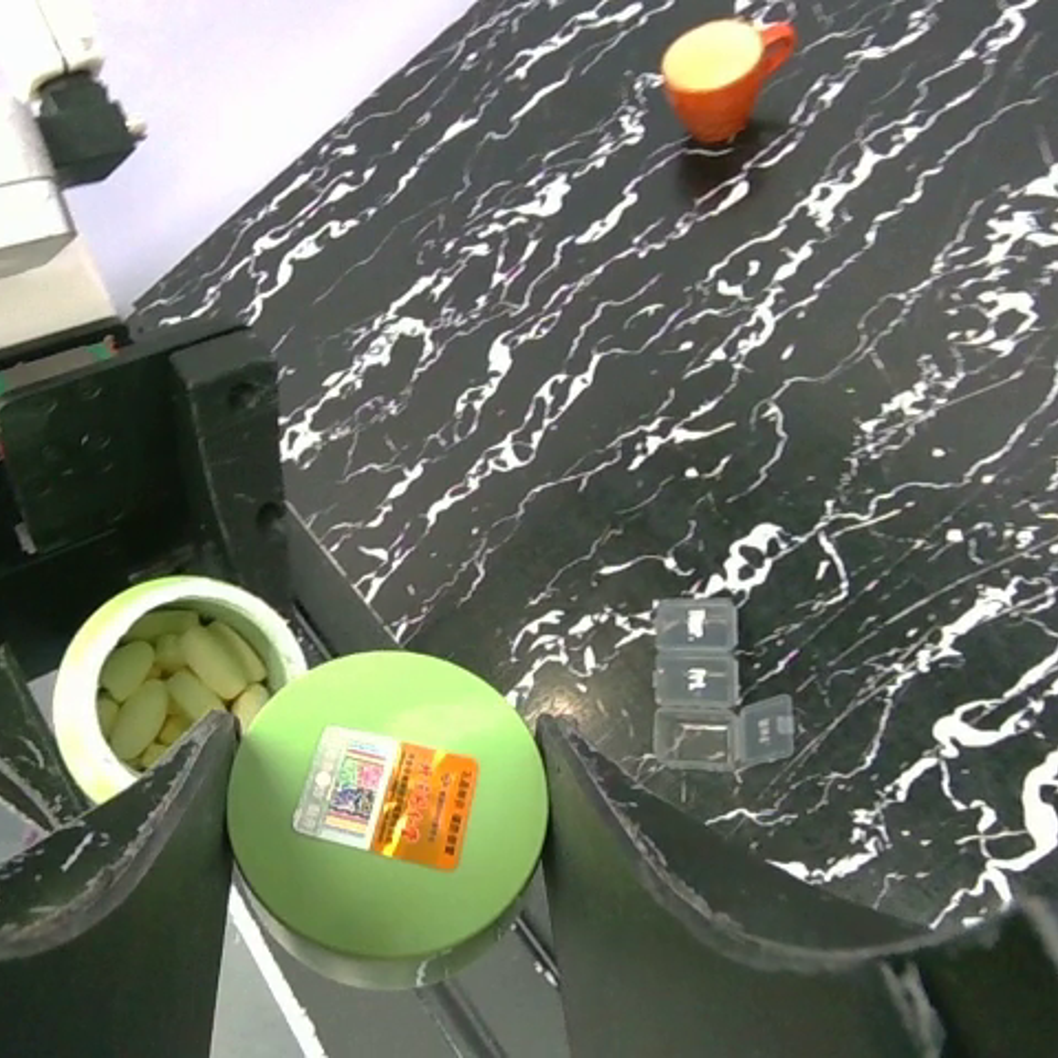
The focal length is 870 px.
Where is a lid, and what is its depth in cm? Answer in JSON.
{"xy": [389, 799], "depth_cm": 12.8}
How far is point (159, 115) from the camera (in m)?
0.719
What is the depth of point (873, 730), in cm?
40.7
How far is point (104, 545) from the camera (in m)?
0.217
